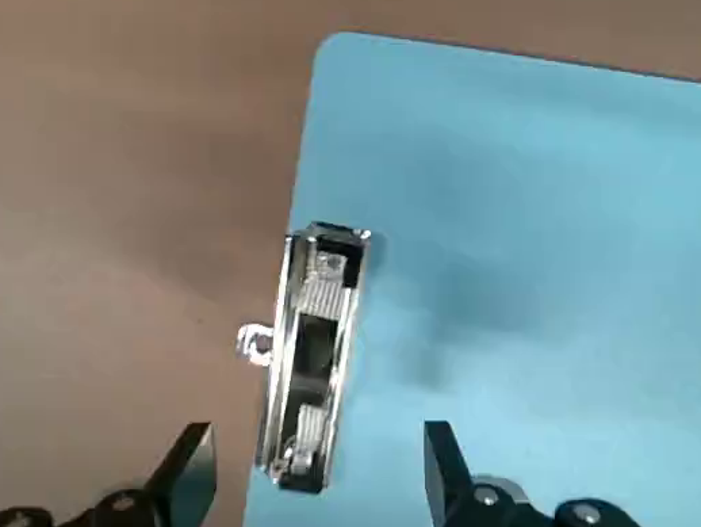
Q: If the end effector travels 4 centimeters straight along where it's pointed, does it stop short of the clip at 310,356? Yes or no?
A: No.
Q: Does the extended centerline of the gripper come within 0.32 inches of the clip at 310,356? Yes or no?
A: No.
